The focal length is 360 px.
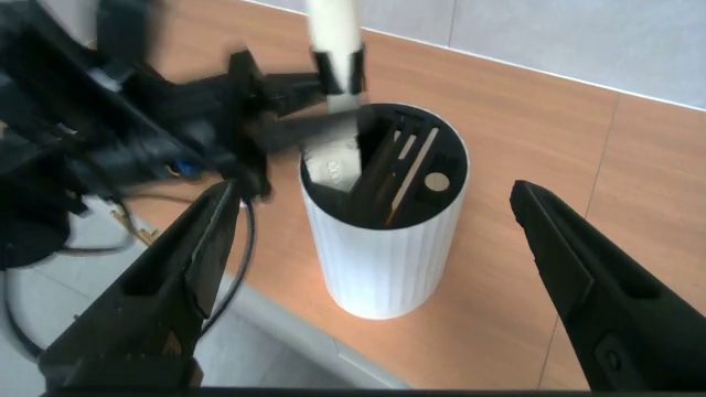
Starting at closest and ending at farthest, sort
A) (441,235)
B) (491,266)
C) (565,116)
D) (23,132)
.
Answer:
(23,132) < (441,235) < (491,266) < (565,116)

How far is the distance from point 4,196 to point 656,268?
632 mm

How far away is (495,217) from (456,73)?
33.7cm

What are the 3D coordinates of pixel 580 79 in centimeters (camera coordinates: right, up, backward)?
(39.4, 20.3, -60.8)

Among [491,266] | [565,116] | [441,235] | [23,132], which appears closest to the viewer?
[23,132]

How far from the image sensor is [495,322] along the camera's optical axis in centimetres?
40.3

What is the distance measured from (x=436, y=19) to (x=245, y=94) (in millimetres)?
553

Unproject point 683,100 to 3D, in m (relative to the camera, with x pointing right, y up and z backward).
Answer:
(0.516, 0.151, -0.549)

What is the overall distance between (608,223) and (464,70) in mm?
377

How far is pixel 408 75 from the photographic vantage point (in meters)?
0.707

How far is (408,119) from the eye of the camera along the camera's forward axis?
1.106 ft

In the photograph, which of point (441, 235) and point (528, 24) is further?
point (528, 24)

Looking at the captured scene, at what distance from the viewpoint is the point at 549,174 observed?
0.524 m

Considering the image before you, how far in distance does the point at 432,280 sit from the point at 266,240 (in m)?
0.240

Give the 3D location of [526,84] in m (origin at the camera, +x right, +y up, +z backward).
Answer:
(0.317, 0.206, -0.642)

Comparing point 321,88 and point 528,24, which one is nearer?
point 321,88

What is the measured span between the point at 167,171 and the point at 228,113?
0.211 feet

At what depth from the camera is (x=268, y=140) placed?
240 mm

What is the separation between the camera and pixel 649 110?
570 mm

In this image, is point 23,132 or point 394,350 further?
point 394,350

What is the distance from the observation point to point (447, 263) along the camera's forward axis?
45.3cm

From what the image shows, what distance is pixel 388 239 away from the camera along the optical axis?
278 mm

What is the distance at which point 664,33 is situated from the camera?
0.501 m
